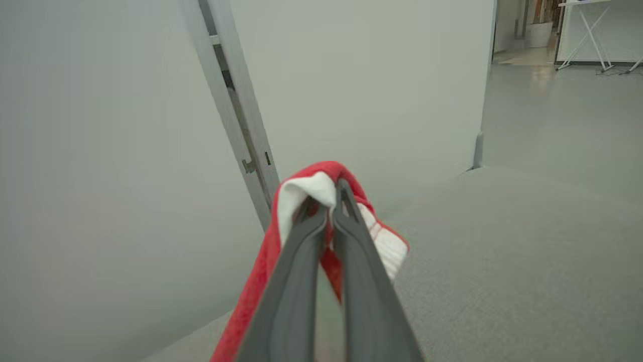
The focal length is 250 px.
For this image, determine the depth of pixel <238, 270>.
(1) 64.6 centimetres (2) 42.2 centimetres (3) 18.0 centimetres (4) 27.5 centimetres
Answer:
(1) 64.6 centimetres
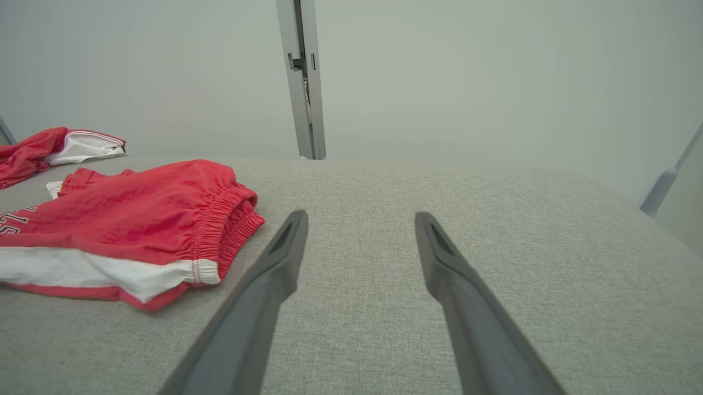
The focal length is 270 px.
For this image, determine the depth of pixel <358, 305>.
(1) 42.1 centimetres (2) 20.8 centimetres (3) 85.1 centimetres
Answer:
(2) 20.8 centimetres
